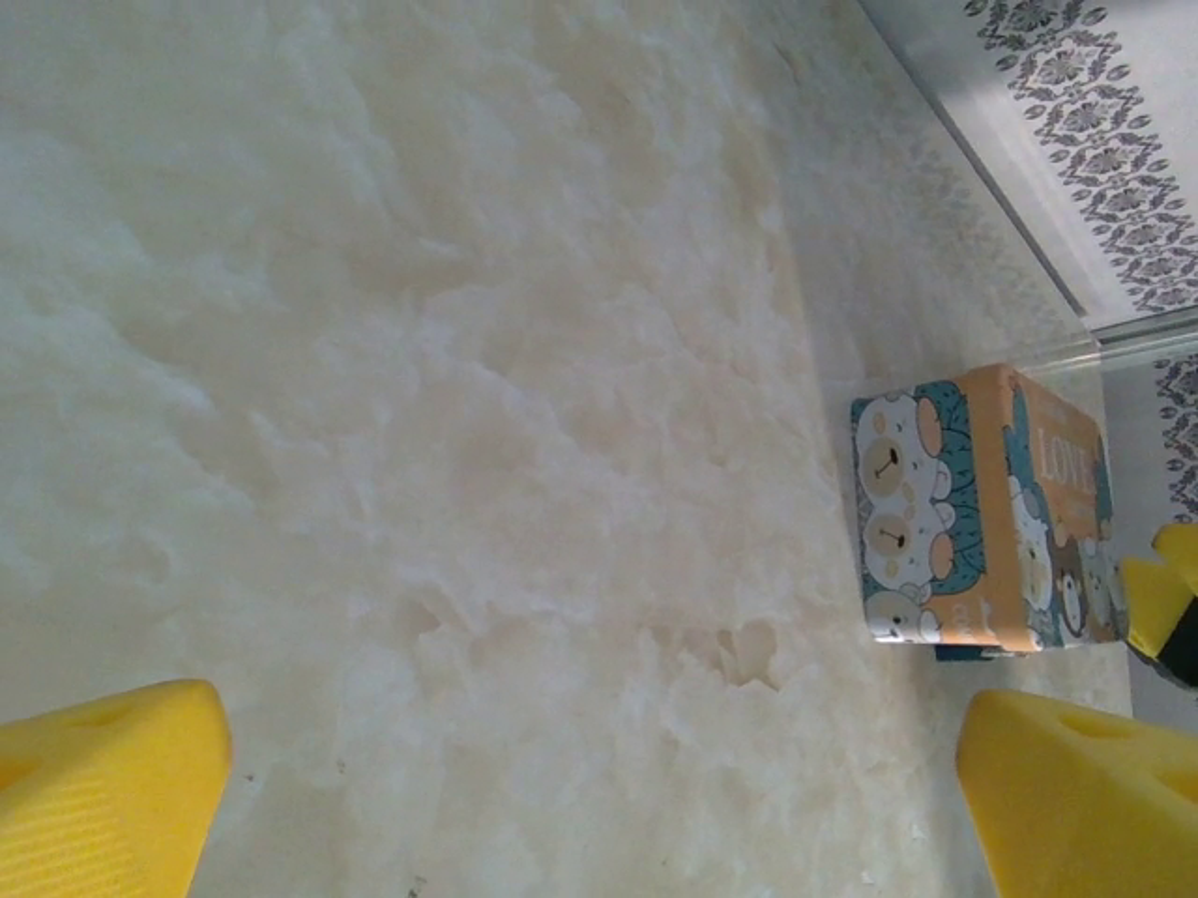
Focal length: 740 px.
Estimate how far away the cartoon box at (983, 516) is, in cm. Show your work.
True size ≈ 12.3 cm
Edges: (965, 377), (1000, 648)
Size in pixels = √((1000 - 965)² + (648 - 377)²) = 273 px
Distance from the camera = focal length · true size / size in pixels = 740 · 12.3 / 273 = 33.3 cm
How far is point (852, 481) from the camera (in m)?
0.369
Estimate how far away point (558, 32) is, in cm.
27.2
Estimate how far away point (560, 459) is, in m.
0.240
